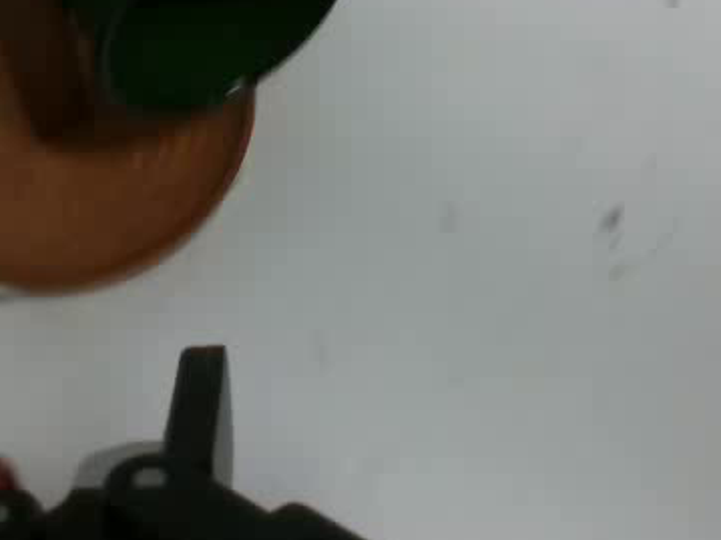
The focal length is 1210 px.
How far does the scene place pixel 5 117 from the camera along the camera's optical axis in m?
0.45

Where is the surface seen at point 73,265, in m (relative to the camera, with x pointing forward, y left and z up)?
(0.429, 0.103, 0.001)

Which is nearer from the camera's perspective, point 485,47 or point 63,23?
point 63,23

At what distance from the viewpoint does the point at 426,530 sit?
41.4 centimetres

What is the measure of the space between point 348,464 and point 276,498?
0.03 m

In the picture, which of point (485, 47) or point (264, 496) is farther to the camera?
point (485, 47)

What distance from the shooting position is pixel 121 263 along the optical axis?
43.2 centimetres

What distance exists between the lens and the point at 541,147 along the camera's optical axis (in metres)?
0.47

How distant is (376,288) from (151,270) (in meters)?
0.08

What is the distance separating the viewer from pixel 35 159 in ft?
1.45

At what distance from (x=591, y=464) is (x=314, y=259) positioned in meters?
0.12

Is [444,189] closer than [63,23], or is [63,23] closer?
[63,23]

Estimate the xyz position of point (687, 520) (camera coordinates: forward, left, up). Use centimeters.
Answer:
(42.4, -11.0, -8.5)

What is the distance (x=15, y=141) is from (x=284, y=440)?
0.489 feet

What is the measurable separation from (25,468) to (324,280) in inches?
4.87

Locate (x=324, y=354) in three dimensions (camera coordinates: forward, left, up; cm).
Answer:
(43.3, 1.3, -3.0)

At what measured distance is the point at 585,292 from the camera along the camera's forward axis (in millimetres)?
451

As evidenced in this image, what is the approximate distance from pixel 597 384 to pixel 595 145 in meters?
0.10

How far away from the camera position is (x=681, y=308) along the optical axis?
453mm

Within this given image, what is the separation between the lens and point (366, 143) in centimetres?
46.5

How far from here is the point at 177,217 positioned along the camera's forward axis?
1.443ft
